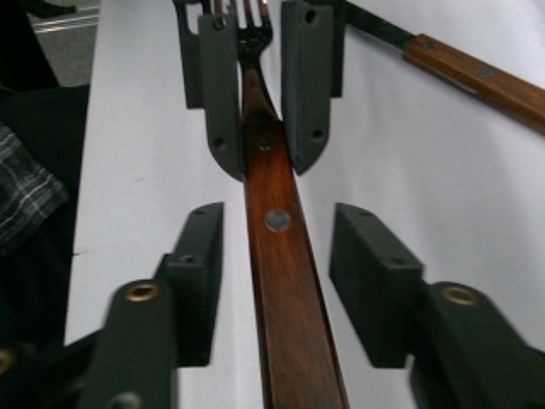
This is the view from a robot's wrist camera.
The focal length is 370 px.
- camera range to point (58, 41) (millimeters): 978
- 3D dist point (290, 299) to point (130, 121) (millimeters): 159
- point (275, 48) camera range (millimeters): 204
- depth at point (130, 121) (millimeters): 191
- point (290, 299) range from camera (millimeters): 67
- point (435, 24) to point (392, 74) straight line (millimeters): 42
